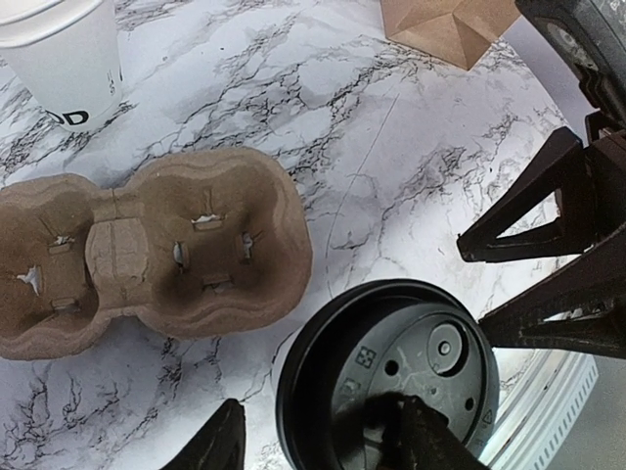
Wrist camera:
Which direction, left or right, would you tug the paper bag at [453, 29] to get it farther from the middle of the image?
Options: right | left
-> right
Where should a robot be, right or left of the brown cardboard cup carrier at [197, 250], to pull it away from the side edge of the picture it's nearest?
Options: right | left
-> right
